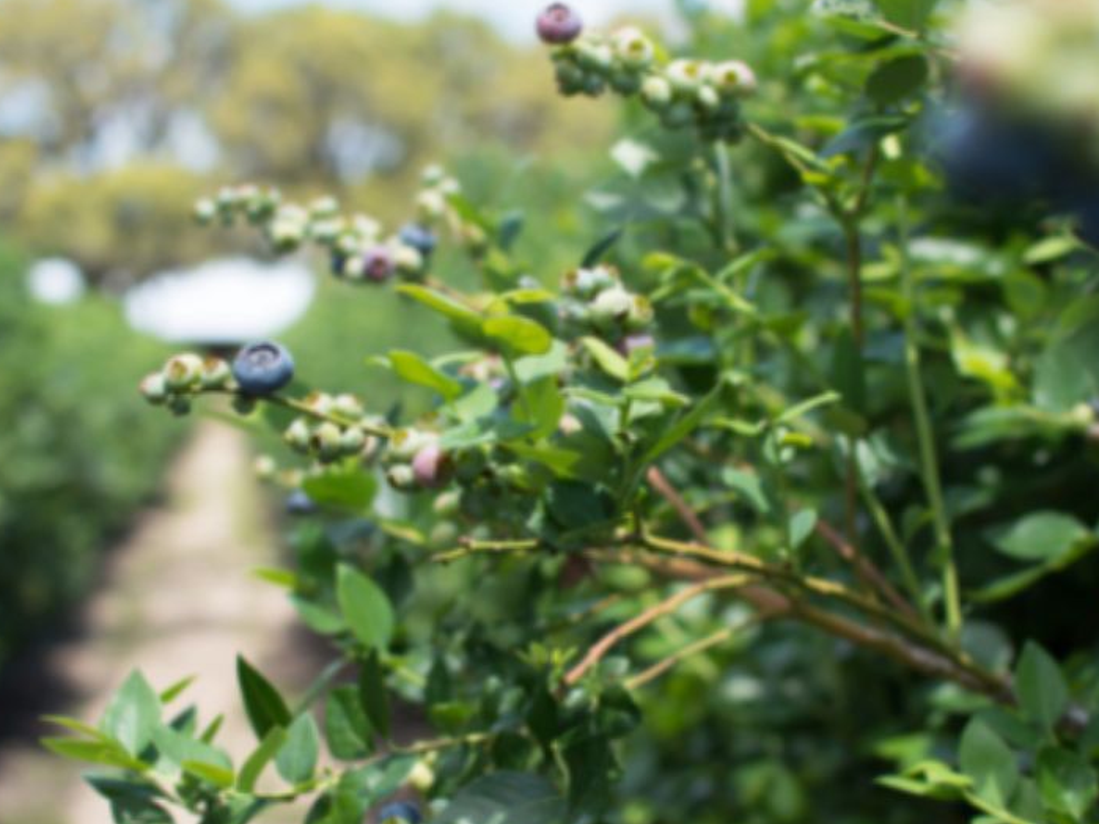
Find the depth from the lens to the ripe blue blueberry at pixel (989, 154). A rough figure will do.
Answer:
18 cm
